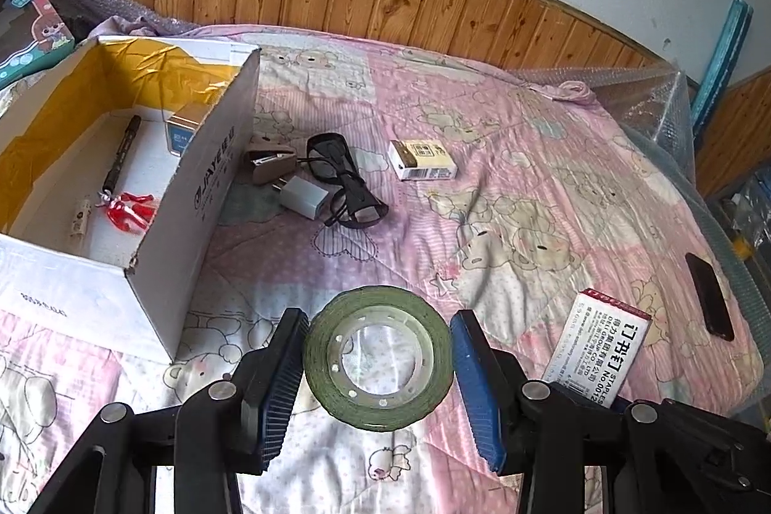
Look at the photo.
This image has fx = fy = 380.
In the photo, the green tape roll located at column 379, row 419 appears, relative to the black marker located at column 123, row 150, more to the right.
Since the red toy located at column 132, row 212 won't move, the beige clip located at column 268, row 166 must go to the left in the image to meet it.
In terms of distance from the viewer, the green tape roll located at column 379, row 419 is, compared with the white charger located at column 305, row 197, closer.
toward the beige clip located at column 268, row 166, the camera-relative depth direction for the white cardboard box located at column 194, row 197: farther
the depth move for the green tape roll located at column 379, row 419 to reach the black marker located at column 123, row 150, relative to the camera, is farther
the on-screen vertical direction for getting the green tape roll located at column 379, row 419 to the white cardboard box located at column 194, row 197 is up
